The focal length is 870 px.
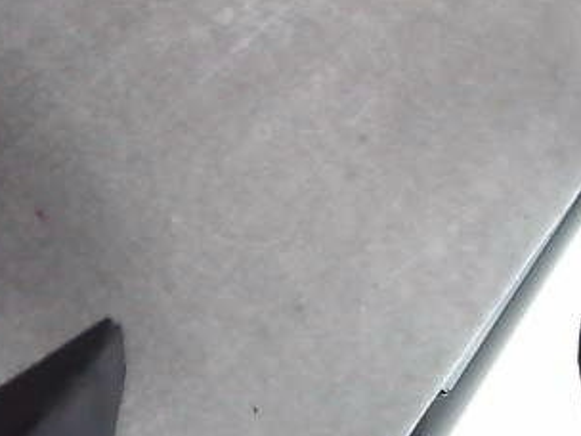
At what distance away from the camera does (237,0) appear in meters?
0.338

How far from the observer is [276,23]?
34.1 cm

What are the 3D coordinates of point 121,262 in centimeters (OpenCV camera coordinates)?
(-5.6, 1.5, 29.9)

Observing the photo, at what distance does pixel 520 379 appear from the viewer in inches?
13.30

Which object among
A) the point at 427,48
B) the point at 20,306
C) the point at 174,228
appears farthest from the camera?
the point at 427,48

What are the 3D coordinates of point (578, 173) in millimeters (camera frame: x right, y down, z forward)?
(127, -19, 375)

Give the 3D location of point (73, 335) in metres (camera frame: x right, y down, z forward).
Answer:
(-0.069, 0.037, 0.289)

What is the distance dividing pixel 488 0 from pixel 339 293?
0.157m

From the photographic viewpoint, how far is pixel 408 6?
36.6cm

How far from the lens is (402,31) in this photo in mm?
361

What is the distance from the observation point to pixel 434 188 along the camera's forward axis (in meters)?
0.348

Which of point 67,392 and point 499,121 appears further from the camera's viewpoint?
point 499,121

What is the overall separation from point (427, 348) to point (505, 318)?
0.130ft

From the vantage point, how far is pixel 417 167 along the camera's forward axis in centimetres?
34.8

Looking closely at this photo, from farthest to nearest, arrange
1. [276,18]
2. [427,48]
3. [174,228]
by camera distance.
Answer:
[427,48], [276,18], [174,228]

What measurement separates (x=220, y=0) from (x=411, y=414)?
0.563ft

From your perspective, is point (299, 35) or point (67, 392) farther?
point (299, 35)

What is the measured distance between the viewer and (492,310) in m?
0.343

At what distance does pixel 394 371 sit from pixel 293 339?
4.1 cm

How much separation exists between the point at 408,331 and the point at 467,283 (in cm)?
3.3

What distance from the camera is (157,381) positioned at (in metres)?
0.294

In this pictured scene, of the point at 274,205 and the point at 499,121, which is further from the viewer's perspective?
the point at 499,121

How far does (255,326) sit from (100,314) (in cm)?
5.3
